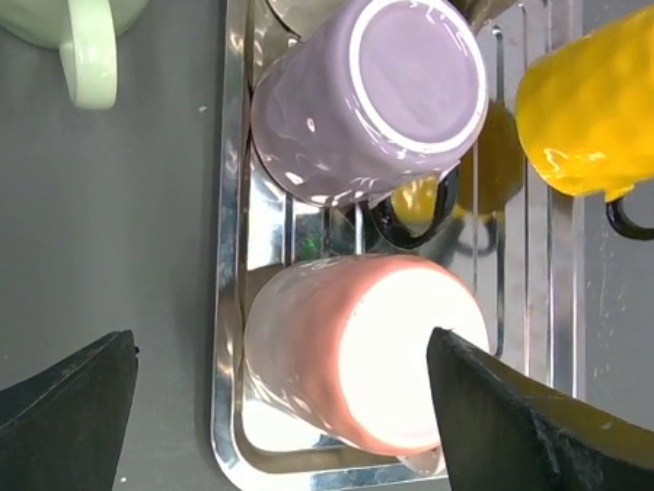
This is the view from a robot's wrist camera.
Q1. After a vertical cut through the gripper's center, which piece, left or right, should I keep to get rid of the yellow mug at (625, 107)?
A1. left

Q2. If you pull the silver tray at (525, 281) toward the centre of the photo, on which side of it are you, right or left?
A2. left

